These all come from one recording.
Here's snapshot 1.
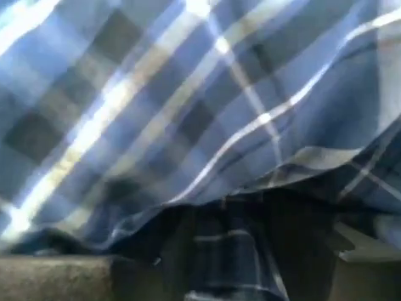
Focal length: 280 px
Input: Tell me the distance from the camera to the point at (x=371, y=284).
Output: 0.050 m
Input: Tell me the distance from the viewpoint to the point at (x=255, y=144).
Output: 0.069 m
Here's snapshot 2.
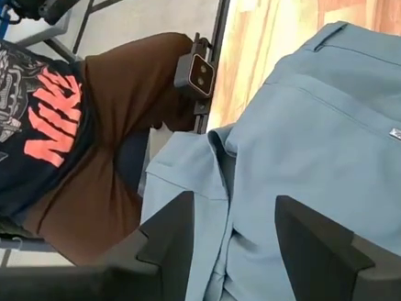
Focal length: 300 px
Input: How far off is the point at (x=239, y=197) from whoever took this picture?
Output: 0.223 m
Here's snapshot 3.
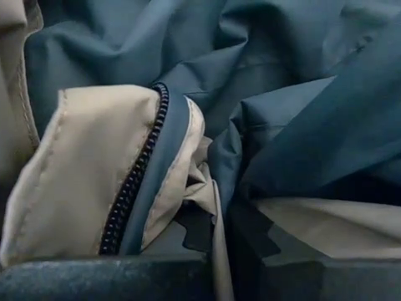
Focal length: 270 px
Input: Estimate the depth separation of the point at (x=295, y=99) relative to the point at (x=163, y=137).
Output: 0.024 m
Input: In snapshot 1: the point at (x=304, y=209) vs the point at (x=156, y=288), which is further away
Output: the point at (x=304, y=209)
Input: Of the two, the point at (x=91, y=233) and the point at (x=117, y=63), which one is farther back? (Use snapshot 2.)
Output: the point at (x=117, y=63)
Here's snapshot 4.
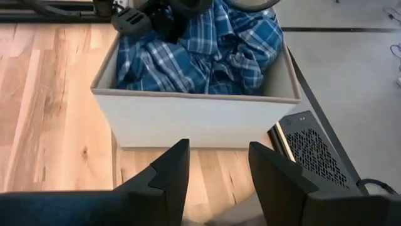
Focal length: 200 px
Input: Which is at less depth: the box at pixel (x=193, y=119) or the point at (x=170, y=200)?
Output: the point at (x=170, y=200)
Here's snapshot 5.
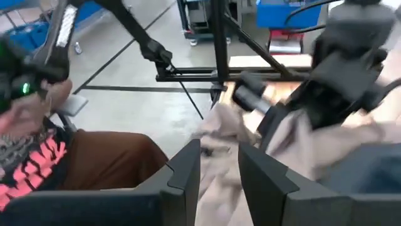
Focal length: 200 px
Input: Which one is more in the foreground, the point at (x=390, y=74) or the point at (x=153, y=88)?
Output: the point at (x=390, y=74)
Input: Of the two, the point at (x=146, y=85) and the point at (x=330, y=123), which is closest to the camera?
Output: the point at (x=330, y=123)
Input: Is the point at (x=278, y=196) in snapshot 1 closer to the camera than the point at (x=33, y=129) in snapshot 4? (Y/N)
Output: Y
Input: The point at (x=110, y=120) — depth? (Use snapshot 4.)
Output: 0.322 m
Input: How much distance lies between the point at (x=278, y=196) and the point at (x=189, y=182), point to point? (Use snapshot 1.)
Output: 0.039 m
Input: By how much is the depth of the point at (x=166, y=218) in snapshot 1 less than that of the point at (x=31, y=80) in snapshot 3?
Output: 0.023 m
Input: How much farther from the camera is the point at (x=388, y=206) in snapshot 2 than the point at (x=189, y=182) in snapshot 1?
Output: 0.094 m
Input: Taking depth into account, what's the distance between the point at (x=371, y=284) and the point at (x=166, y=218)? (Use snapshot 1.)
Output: 0.049 m
